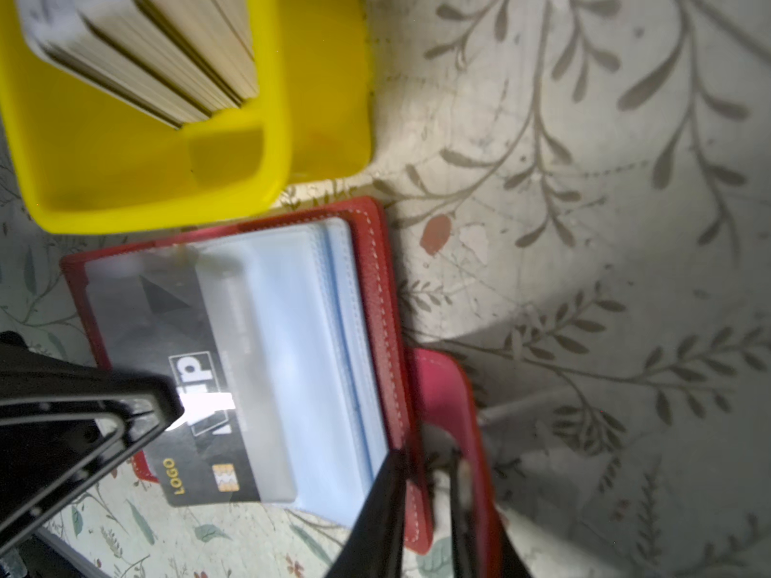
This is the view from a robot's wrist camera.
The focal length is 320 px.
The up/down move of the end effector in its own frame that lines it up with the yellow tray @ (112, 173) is 2.8 inches up.
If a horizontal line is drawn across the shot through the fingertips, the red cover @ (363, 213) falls above it.
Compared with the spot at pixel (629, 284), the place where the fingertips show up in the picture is lower.
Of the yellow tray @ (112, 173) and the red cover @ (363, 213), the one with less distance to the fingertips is the red cover.
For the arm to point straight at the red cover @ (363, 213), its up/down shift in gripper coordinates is 2.5 inches up.
